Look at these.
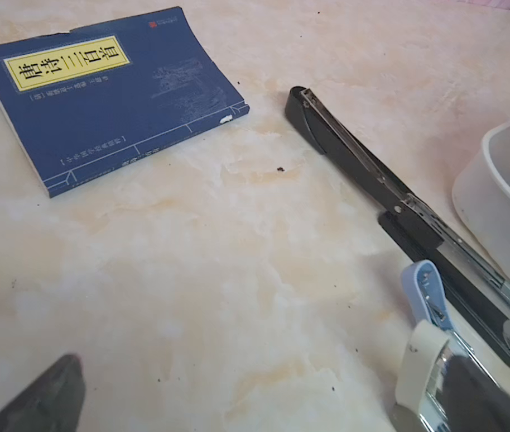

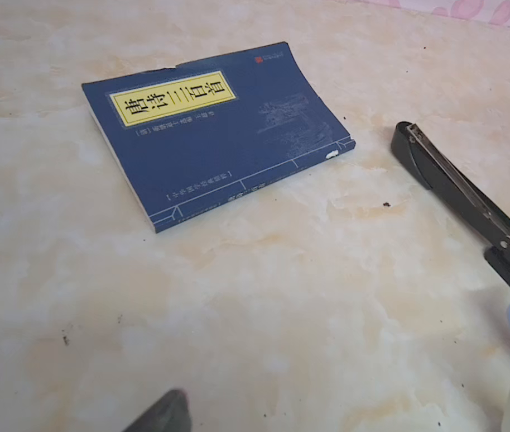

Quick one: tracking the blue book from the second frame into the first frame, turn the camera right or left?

Left.

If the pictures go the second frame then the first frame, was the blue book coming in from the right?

Yes.

